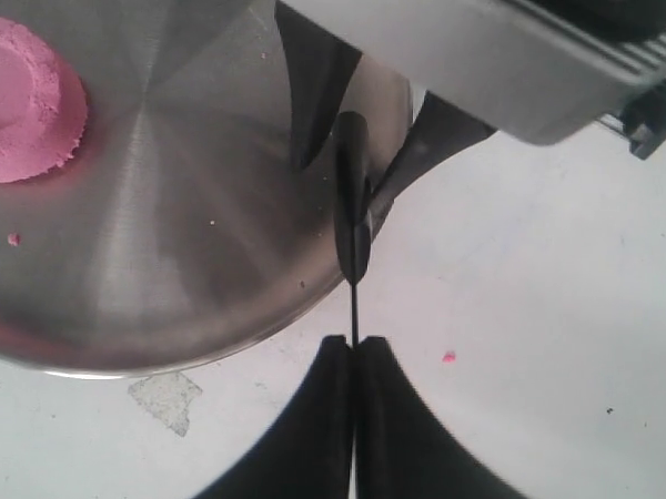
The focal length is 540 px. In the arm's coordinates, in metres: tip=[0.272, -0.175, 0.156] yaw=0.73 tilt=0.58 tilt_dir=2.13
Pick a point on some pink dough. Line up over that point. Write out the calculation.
Pink dough: at (40, 97)
Going straight down, the gripper lands at: (317, 359)
Gap right in the picture: about -0.119 m
Gap up in the picture: about 0.107 m
Picture right, in the arm's axes = (cos(yaw), sin(yaw)) = (cos(0.73), sin(0.73)) = (0.745, 0.667)
Picture up, in the arm's axes = (-sin(yaw), cos(yaw)) = (-0.667, 0.745)
Move = gap right * picture right + gap up * picture up = -0.119 * (0.745, 0.667) + 0.107 * (-0.667, 0.745) = (-0.160, 0.000) m
Goal = tip + move = (0.272, -0.175) + (-0.160, 0.000) = (0.112, -0.175) m
Length of the move = sqrt((-0.160)^2 + 0.000^2) = 0.160 m
Lined up before the move (within 0.02 m)? 0.160 >= 0.02, so no
